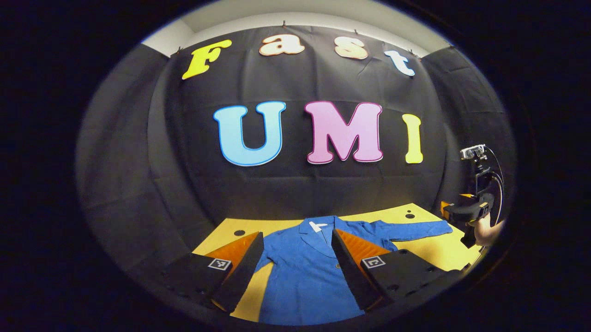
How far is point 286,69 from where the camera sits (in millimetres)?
569

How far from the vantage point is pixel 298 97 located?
0.613m

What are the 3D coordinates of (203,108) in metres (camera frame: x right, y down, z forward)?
(-0.481, -0.368, 0.609)

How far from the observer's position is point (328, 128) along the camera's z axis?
0.639 metres

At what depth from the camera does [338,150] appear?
667 mm

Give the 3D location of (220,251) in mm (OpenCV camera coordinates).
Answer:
(-61, 76, 93)

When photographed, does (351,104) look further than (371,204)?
No

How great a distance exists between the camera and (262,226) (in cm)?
69.8

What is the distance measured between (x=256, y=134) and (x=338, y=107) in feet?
1.355

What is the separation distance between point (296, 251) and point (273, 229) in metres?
0.197

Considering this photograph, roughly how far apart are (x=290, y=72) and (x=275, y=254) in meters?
0.922

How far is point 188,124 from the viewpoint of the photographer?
625 mm

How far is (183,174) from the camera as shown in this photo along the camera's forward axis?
68.8 cm

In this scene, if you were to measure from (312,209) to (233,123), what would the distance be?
64.0 centimetres

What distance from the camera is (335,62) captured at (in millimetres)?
531

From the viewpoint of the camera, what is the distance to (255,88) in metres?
0.601

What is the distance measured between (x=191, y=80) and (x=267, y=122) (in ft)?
2.014

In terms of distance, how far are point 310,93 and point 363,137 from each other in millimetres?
343

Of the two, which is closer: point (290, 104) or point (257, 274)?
point (257, 274)

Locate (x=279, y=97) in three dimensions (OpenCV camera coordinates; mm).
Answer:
(-74, -384, 617)

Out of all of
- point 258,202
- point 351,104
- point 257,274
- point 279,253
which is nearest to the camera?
point 257,274

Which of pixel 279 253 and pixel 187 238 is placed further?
pixel 187 238

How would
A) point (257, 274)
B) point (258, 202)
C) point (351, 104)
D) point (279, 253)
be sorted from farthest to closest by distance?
point (258, 202) > point (351, 104) > point (279, 253) > point (257, 274)
